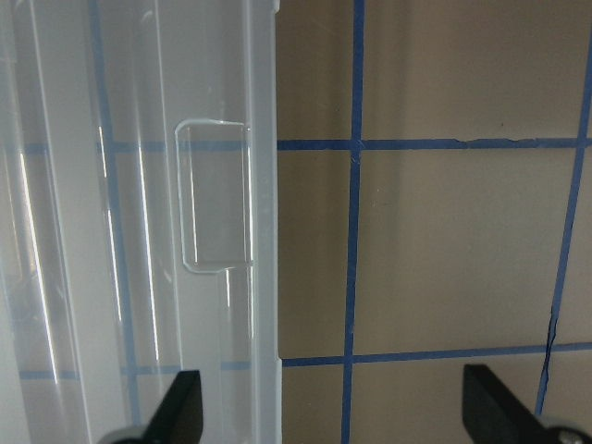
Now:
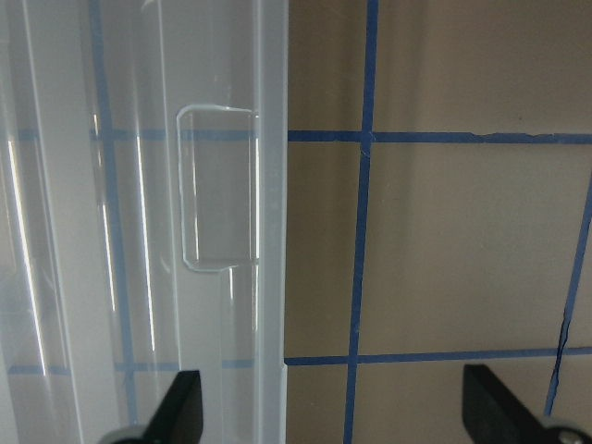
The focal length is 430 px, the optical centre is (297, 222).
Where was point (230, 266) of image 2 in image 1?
[227, 268]
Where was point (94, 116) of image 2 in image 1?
[100, 130]
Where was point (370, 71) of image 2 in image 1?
[357, 83]
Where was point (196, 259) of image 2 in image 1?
[195, 262]
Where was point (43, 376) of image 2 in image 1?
[54, 380]
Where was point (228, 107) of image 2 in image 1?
[221, 121]
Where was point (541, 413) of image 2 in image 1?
[534, 411]
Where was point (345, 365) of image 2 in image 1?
[341, 365]
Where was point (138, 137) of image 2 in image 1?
[139, 149]
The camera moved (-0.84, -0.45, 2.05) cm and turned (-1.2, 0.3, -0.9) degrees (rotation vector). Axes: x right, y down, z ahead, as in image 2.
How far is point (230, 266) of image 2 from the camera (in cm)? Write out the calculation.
Same point in image 1: (227, 268)
Lens distortion: small
With the camera's turn undone = (227, 268) rotated by (1.2, -0.3, 0.9) degrees = (224, 258)
Parallax in y = 258 - 266 = -8 px, too small to triangulate
Depth ≈ 43.1 cm
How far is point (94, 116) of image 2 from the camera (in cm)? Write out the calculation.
Same point in image 1: (100, 130)
Lens distortion: small
With the camera's turn undone = (100, 130) rotated by (1.2, -0.3, 0.9) degrees = (98, 117)
Parallax in x = 98 - 94 = 4 px, too small to triangulate
Depth ≈ 38.1 cm
